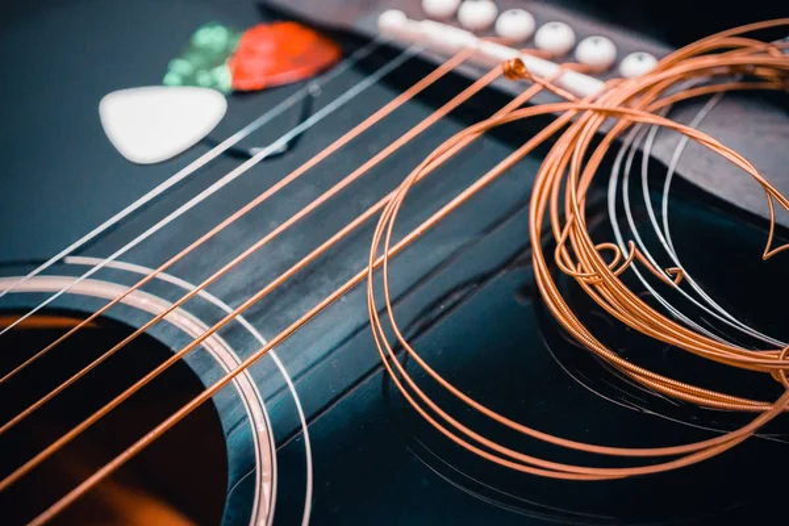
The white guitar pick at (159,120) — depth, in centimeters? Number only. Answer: 25.3
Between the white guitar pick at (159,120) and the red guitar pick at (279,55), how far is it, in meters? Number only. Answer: 0.034
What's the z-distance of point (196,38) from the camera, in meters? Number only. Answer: 0.272
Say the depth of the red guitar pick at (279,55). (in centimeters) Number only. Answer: 26.3
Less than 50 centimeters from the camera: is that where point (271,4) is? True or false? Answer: True.
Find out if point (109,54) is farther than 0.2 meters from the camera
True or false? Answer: True.
